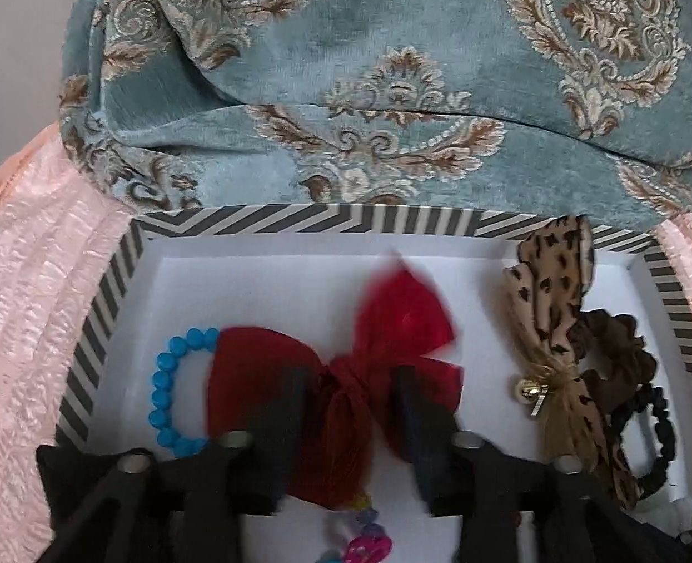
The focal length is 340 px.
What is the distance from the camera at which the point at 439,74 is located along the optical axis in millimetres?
215

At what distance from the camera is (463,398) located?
0.462 feet

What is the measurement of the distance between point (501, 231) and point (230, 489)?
0.559ft

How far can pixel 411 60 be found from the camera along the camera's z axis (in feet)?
0.705

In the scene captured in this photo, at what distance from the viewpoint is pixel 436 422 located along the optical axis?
0.272 ft

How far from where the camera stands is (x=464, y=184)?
0.217m

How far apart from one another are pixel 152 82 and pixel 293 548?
30.6 centimetres

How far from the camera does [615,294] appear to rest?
175 millimetres

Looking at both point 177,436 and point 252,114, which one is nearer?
point 177,436

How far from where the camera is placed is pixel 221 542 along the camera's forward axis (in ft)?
0.148

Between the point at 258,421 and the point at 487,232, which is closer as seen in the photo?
the point at 258,421

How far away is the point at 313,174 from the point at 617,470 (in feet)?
0.790

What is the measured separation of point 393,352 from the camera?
133mm

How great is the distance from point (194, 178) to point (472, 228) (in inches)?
7.15

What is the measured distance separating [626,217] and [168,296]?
336 millimetres

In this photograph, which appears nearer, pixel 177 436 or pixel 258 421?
pixel 258 421

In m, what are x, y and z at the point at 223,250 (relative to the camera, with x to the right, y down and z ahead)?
(-0.066, -0.017, 0.177)

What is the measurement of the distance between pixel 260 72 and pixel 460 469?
0.903 ft

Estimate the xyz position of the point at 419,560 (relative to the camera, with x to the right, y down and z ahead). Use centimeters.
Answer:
(2.9, 11.0, 10.0)

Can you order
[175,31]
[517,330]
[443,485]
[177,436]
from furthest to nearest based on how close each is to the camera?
[175,31]
[517,330]
[177,436]
[443,485]

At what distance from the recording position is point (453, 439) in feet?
0.248

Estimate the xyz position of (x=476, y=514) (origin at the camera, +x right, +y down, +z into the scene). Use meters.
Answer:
(0.025, 0.045, 0.052)

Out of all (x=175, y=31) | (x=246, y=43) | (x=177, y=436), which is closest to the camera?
(x=177, y=436)
